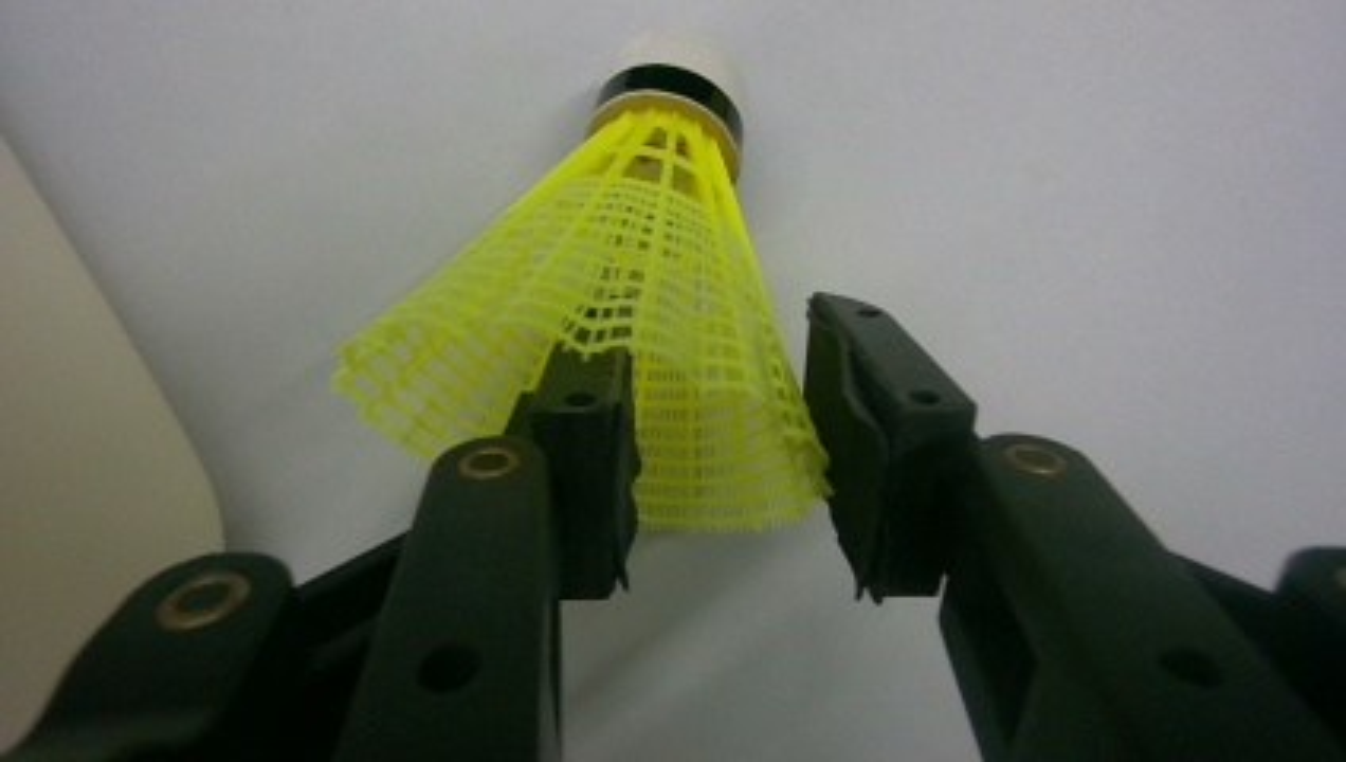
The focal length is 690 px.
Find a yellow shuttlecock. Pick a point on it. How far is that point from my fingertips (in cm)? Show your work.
Where the fingertips would meet: at (703, 351), depth ≈ 10.8 cm
Yellow shuttlecock: at (611, 265), depth ≈ 8.9 cm
Forward = object depth − fingertip depth = 8.9 − 10.8 = -1.9 cm
Right of the fingertips ≈ -1.3 cm
Down from the fingertips ≈ -1.0 cm
Total distance = √(forward² + right² + down²) = √((-1.9)² + (-1.3)² + (-1.0)²) = 2.5 cm
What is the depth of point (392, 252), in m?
0.13
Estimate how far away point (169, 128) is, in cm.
13.1
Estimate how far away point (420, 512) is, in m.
0.07
